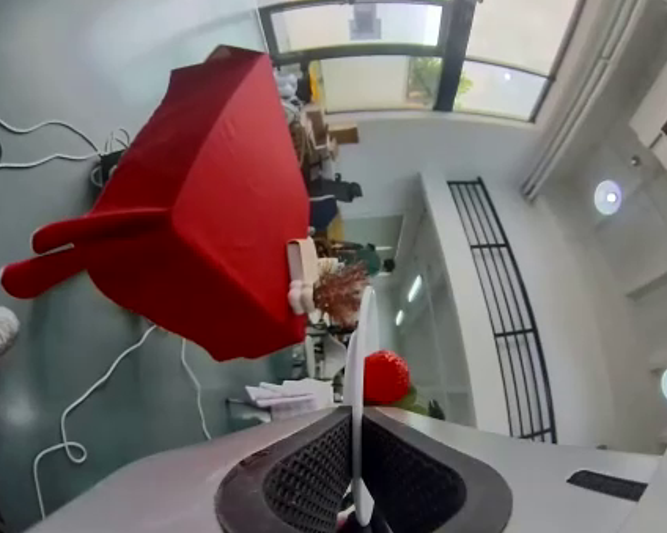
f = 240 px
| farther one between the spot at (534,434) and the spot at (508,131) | the spot at (508,131) |
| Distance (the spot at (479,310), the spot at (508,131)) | 317 cm |
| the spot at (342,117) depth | 349 cm |
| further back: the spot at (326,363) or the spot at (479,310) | the spot at (479,310) |
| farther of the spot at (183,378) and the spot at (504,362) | the spot at (504,362) |
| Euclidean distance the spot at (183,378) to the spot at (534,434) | 411 cm |
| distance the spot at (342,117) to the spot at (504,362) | 442 cm |
